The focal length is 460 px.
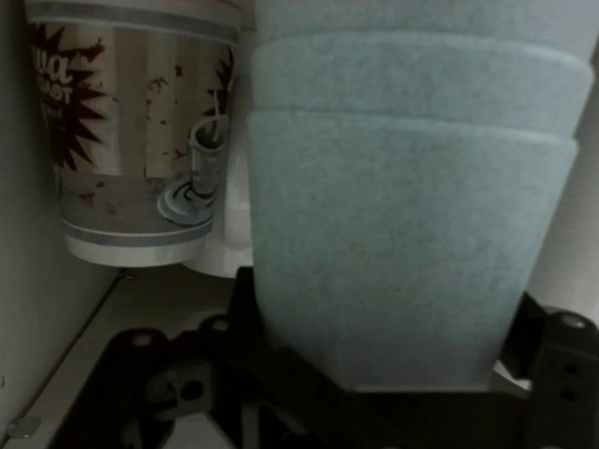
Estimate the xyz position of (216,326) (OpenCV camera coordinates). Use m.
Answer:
(-0.021, 0.026, 0.115)

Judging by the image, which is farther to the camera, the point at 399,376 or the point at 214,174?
the point at 214,174

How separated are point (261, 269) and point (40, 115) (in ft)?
0.517

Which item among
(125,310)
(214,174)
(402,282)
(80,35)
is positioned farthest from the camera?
(125,310)

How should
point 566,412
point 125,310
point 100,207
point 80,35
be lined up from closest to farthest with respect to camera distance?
point 566,412 → point 80,35 → point 100,207 → point 125,310

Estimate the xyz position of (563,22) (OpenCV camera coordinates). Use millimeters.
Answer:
(48, -37, 86)

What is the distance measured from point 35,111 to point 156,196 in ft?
0.251

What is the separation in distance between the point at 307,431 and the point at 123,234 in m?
0.140

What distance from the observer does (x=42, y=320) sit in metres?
0.232

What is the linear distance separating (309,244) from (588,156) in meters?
0.147

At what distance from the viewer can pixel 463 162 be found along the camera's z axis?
9.1 cm

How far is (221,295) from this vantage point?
0.365m

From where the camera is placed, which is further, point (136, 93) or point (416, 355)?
point (136, 93)

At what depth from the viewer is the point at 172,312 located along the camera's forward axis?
0.330 metres

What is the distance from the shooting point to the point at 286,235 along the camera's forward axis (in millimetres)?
109

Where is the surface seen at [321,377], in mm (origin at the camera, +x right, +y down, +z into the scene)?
(4, 30, 89)

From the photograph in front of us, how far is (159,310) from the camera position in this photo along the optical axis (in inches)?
12.98

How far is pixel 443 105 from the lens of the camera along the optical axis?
0.087 meters

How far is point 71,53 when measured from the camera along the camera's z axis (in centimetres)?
16.6

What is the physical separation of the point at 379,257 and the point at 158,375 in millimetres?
57

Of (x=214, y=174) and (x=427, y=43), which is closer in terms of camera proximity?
(x=427, y=43)

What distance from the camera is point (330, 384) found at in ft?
0.289
